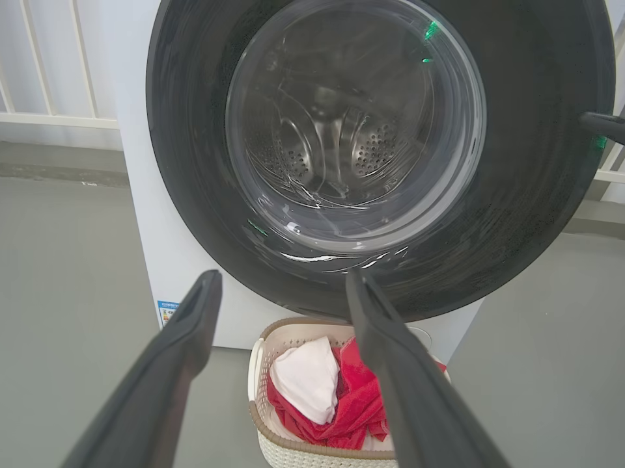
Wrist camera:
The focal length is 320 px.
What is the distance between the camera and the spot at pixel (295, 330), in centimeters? 53.9 cm.
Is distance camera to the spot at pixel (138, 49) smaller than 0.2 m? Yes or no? No.
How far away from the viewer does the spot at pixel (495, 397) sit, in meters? 0.650 m.
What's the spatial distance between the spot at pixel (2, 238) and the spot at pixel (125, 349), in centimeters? 52.1 cm.
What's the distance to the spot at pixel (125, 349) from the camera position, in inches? 21.8 in.
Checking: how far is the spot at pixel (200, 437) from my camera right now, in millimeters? 463 mm.
